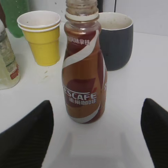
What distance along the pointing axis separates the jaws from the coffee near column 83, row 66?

Roughly 0.061 m

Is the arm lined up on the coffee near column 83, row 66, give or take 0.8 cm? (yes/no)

No

